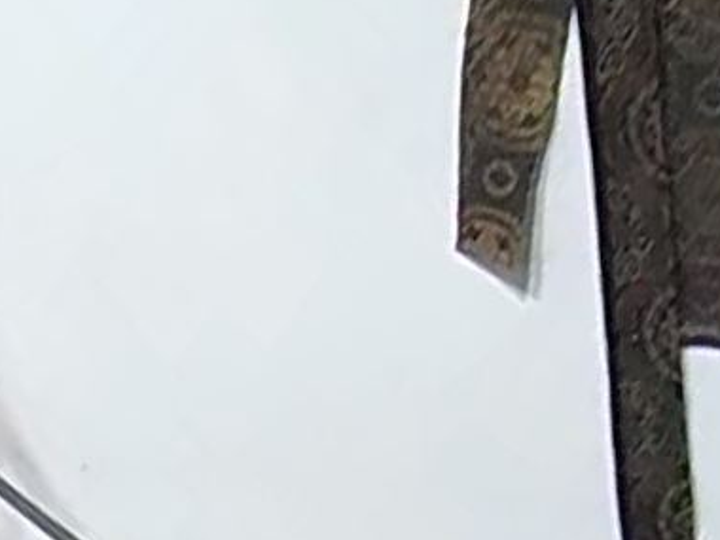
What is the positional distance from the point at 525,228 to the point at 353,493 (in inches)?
7.77

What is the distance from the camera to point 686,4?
62.1cm

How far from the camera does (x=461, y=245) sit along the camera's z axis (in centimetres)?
69.7

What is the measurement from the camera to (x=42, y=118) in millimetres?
817

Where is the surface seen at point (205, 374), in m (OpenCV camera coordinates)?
(-0.087, 0.059, 0.800)

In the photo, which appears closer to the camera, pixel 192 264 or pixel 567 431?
pixel 567 431

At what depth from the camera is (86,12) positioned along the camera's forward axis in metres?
0.809

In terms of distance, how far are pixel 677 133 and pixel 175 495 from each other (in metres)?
0.360

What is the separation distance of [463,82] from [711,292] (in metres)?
0.157

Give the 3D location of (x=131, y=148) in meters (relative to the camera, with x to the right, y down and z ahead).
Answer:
(-0.129, -0.069, 0.806)

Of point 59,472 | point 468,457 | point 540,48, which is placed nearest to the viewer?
point 540,48

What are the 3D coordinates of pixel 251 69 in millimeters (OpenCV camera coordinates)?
(-59, -109, 770)

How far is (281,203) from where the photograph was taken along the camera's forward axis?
2.520ft

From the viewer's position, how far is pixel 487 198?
680mm

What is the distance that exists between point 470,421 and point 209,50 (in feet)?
0.822

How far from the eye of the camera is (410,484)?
30.03 inches

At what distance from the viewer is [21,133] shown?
0.820 metres

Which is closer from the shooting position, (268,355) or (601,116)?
(601,116)

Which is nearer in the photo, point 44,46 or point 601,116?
point 601,116

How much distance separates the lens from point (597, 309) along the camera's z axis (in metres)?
0.674

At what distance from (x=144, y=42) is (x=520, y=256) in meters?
0.265

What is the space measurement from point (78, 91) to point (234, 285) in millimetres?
144

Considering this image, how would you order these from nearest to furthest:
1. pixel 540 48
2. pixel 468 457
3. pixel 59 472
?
pixel 540 48, pixel 468 457, pixel 59 472
